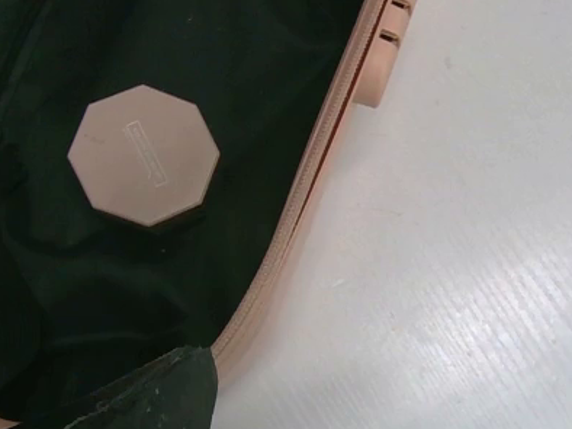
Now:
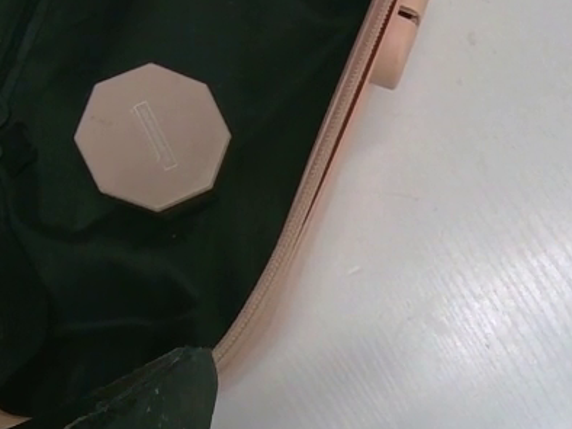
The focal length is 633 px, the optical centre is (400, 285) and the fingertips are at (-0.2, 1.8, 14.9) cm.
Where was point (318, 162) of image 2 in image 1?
[307, 173]
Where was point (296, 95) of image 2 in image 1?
[282, 115]
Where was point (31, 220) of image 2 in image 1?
[23, 237]
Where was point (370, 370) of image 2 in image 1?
[356, 379]
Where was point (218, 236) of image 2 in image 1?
[207, 251]
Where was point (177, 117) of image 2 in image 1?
[167, 136]
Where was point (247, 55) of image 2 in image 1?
[235, 78]
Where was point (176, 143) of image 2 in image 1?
[166, 160]
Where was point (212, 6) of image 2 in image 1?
[201, 31]
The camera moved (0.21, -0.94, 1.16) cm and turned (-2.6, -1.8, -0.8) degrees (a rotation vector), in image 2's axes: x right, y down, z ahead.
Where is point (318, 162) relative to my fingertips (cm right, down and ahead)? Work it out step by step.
Match in image 1: (307, 173)
Lens distortion: small
Without the rotation = (307, 173) rotated by (2.6, 1.8, 0.8) degrees = (328, 142)
Shift in y = 142 - 162 = -20 px
Pixels from centre = 142 - 285 = -143 px
Depth = (focal length · move down - pixels from centre · move ahead) / shift = (633 · (-0.94) - (-143) · 1.16) / (-20) = (-595.02 - (-165.88)) / (-20) = -429.14 / (-20) = 21.5 cm
Right of the camera = (x - centre x) · depth / focal length = (318 - 400) · 21.5 / 633 = -2.8 cm
Down from the camera = (y - centre y) · depth / focal length = (162 - 285) · 21.5 / 633 = -4.2 cm
From the fingertips = (right, down, depth) - fingertips = (-2.8, -4.2, 21.5) - (-0.2, 1.8, 14.9) = (-2.6, -6.0, 6.6) cm
Would closing now pinch that exact spot? no
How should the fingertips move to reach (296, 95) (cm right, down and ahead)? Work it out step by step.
Match in image 1: (282, 115)
Lens distortion: small
Without the rotation = (282, 115) rotated by (2.6, 1.8, 0.8) degrees = (304, 83)
Shift in y = 83 - 95 = -12 px
Pixels from centre = 83 - 285 = -202 px
Depth = (focal length · move down - pixels from centre · move ahead) / shift = (633 · (-0.94) - (-202) · 1.16) / (-12) = (-595.02 - (-234.32)) / (-12) = -360.7 / (-12) = 30.1 cm
Right of the camera = (x - centre x) · depth / focal length = (296 - 400) · 30.1 / 633 = -4.9 cm
Down from the camera = (y - centre y) · depth / focal length = (95 - 285) · 30.1 / 633 = -9.0 cm
From the fingertips = (right, down, depth) - fingertips = (-4.9, -9.0, 30.1) - (-0.2, 1.8, 14.9) = (-4.7, -10.8, 15.2) cm
Would closing now pinch that exact spot? no
